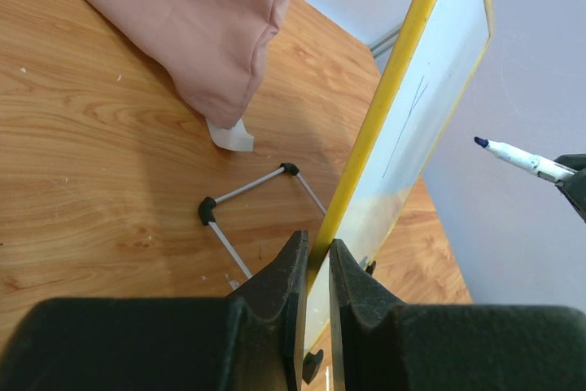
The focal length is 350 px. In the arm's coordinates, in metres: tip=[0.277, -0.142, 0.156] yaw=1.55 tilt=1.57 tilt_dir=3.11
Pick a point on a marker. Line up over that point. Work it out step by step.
Marker: at (543, 167)
Spot straight below the gripper: (318, 242)
Error right in the image ~ 0.069 m
Error up in the image ~ 0.041 m
Image right, in the arm's axes = (cos(yaw), sin(yaw)) = (cos(1.55), sin(1.55)) = (0.021, 1.000)
Image up, in the arm's axes = (-sin(yaw), cos(yaw)) = (-1.000, 0.021)
Move = error right * image right + error up * image up = 0.069 * (0.021, 1.000) + 0.041 * (-1.000, 0.021) = (-0.040, 0.070) m
Goal = tip + move = (0.277, -0.142) + (-0.040, 0.070) = (0.237, -0.072) m
Length of the move = sqrt((-0.040)**2 + 0.070**2) = 0.081 m
Lined up to begin with (within 0.02 m)? 0.081 >= 0.02, so no
